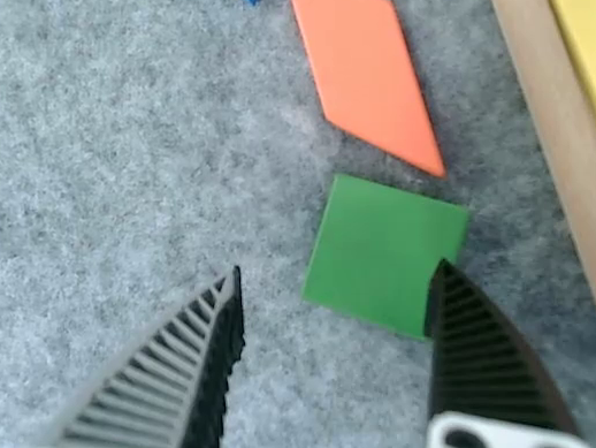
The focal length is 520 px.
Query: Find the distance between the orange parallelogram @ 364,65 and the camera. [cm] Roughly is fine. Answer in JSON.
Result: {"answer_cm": 14}
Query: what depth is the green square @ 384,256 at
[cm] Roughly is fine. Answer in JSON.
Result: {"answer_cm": 13}
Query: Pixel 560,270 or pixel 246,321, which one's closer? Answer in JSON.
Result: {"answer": "pixel 560,270"}
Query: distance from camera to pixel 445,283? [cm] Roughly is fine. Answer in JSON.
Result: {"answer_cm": 11}
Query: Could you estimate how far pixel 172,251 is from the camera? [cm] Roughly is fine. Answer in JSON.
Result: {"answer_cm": 16}
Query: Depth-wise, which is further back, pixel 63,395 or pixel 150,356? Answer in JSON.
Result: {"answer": "pixel 63,395"}
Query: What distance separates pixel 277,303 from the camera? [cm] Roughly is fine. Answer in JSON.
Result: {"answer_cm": 15}
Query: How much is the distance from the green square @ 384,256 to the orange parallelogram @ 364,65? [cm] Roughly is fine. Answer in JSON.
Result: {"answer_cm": 5}
